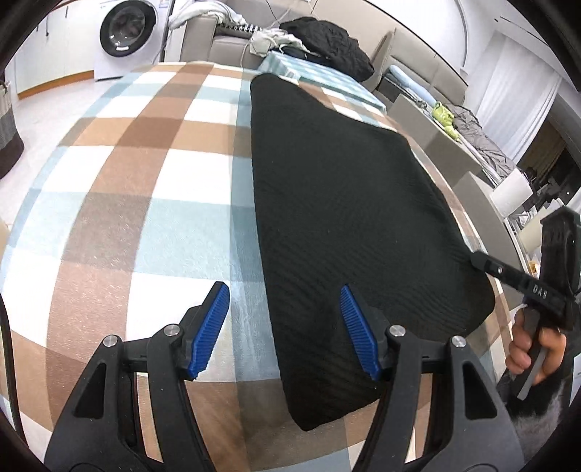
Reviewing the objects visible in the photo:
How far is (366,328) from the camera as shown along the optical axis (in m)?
0.079

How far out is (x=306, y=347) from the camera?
0.372 ft

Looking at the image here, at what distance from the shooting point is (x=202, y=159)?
0.213 metres

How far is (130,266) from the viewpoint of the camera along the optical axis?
0.426ft

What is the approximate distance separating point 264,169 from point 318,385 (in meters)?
0.173

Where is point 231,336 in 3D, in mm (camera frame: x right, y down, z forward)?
(-33, 68, 129)

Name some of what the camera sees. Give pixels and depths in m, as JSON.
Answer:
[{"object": "checked cloth", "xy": [145, 203], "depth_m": 0.162}]

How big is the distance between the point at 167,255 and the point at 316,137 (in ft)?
0.664

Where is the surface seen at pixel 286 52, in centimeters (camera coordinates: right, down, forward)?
(2.6, -130.6, 127.3)

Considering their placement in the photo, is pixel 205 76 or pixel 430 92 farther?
pixel 430 92

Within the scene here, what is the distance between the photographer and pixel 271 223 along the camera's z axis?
16.4cm

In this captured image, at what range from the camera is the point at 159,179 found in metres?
0.181

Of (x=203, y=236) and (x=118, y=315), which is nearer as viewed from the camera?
(x=118, y=315)

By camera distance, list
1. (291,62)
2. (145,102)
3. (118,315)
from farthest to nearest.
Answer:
(291,62) → (145,102) → (118,315)

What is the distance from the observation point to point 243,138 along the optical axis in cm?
25.4

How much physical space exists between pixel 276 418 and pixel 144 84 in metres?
0.482

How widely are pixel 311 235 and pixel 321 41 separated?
1952 millimetres

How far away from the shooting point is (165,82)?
297 millimetres
